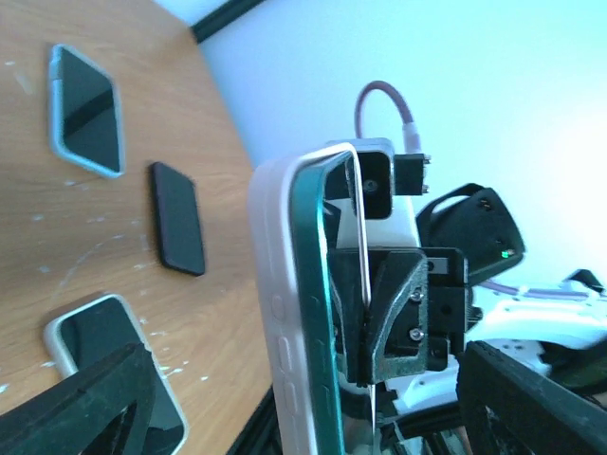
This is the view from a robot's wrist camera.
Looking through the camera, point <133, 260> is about 39.0 cm away.
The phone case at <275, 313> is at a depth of 9.9 cm.
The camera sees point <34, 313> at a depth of 27.6 cm.
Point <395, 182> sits 20.9 cm from the camera.
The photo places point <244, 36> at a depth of 84.1 cm.
